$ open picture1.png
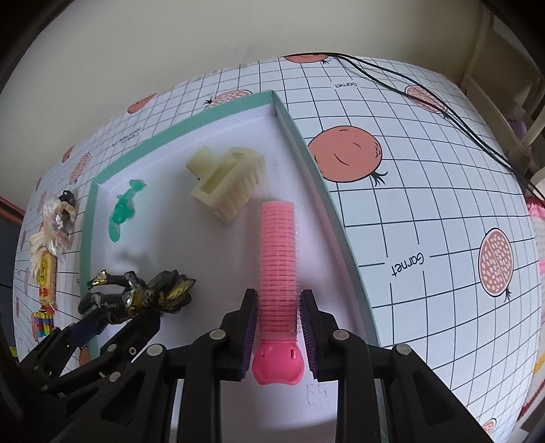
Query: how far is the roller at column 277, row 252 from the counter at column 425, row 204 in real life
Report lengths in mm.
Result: 129 millimeters
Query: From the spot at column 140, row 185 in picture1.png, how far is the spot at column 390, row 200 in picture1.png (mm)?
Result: 232 millimeters
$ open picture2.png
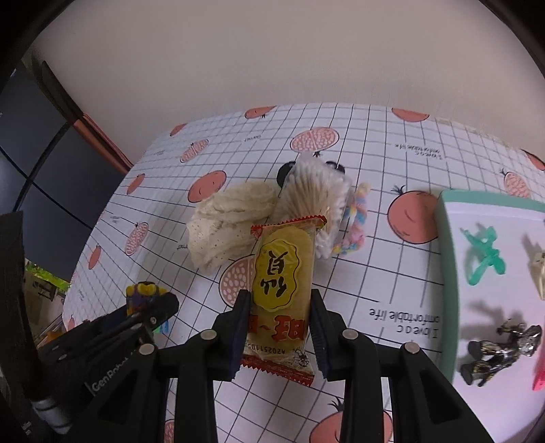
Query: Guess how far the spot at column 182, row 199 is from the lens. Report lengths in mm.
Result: 318 millimeters
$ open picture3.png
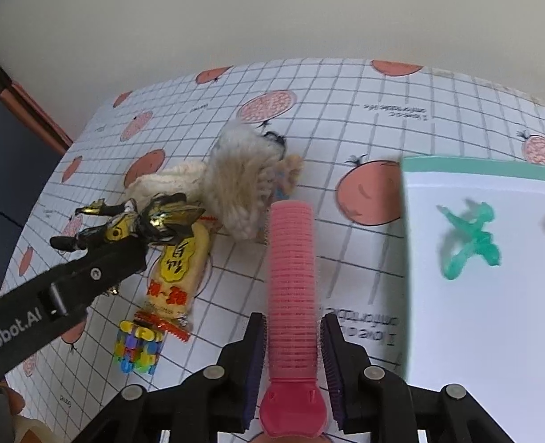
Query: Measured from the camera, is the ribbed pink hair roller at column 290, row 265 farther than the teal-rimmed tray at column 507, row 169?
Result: Nope
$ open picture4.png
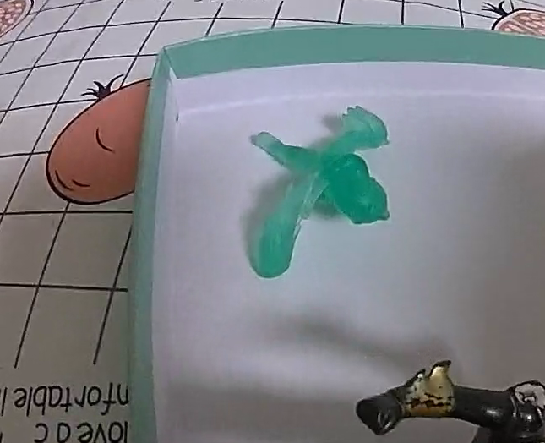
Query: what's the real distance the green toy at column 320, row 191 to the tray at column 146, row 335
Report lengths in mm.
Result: 62 millimeters
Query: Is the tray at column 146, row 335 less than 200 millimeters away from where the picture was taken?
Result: Yep
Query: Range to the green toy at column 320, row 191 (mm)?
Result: 148 millimeters
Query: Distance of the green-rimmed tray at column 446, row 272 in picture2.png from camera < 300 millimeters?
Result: Yep
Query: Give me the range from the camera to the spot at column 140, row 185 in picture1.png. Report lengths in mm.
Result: 176 millimeters
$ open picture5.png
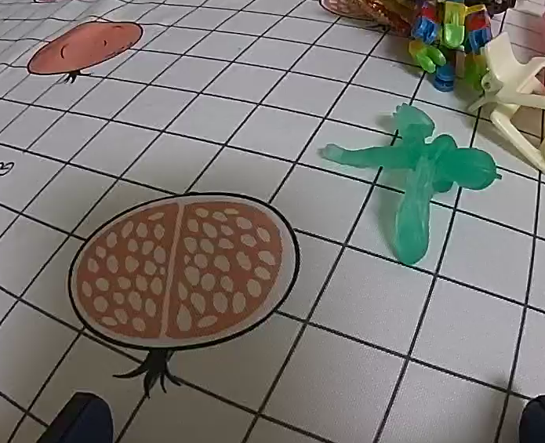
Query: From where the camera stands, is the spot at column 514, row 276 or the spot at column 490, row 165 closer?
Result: The spot at column 514, row 276
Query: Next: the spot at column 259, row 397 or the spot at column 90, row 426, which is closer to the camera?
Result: The spot at column 90, row 426
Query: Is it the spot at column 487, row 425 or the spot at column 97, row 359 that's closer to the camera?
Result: The spot at column 487, row 425
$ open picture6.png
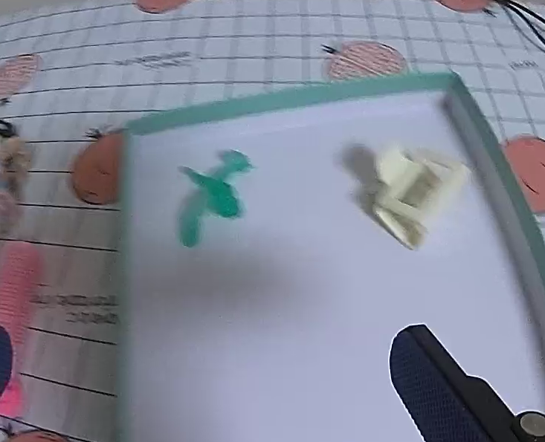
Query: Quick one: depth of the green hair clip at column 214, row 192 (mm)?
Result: 262 millimeters
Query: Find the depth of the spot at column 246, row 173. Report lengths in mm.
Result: 290 millimeters
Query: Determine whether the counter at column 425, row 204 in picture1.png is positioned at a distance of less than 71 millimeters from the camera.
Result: Nope
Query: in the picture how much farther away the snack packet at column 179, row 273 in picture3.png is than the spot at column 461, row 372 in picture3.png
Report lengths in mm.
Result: 78 millimeters
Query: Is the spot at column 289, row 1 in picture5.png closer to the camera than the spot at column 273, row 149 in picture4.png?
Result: Nope
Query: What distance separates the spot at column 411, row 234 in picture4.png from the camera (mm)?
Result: 160 millimeters
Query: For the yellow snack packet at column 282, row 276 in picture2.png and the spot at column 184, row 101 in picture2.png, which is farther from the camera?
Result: The spot at column 184, row 101 in picture2.png
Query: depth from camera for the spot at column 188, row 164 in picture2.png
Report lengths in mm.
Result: 371 millimeters
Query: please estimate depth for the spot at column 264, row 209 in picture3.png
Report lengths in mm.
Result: 201 millimeters
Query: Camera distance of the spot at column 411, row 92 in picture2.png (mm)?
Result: 243 millimeters
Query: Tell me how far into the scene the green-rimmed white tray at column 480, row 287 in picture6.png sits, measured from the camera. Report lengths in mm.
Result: 244 millimeters
